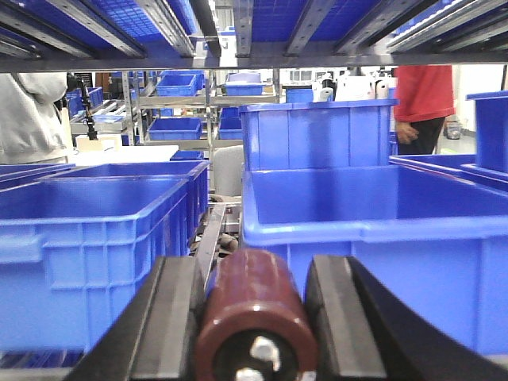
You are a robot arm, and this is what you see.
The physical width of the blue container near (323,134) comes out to 136 millimetres.
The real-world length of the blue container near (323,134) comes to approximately 299 millimetres.
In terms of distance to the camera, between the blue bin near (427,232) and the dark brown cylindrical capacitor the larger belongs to the blue bin.
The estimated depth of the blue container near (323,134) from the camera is 819 millimetres.
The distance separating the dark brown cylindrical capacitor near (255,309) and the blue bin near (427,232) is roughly 346 millimetres.
